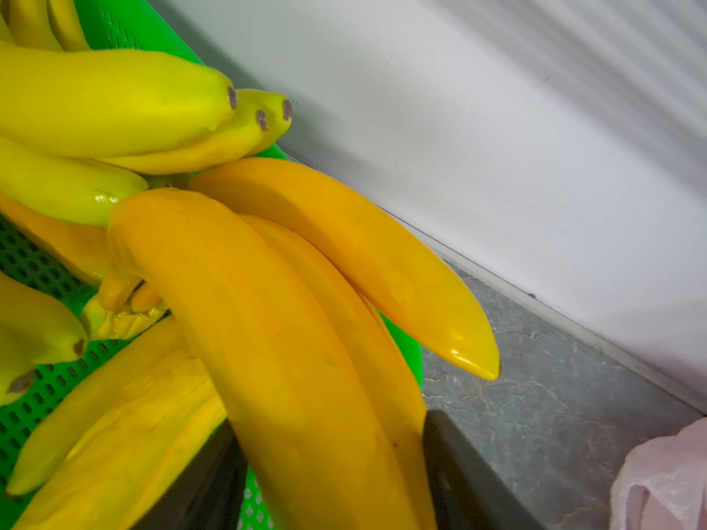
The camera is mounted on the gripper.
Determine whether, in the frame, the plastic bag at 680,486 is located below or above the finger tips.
below

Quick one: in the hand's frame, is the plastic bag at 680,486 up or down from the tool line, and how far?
down 19.1 cm

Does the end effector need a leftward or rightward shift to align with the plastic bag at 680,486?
right

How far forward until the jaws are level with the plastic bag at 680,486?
8.4 cm

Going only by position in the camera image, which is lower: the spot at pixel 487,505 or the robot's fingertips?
the spot at pixel 487,505

